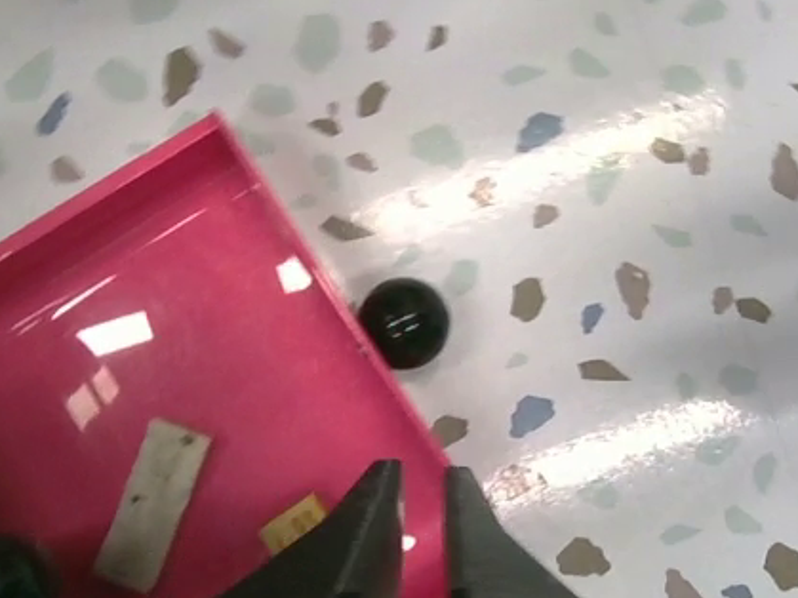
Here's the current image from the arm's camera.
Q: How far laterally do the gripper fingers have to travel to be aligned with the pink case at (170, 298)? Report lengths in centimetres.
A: left by 9 centimetres
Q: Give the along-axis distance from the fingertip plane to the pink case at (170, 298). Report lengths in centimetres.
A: approximately 10 centimetres
